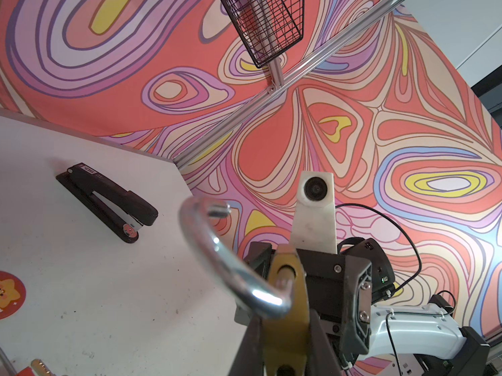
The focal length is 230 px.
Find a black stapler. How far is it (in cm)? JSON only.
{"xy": [123, 211], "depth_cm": 43.1}
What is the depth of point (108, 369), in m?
0.285
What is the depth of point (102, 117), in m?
0.501
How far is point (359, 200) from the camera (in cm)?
75.4
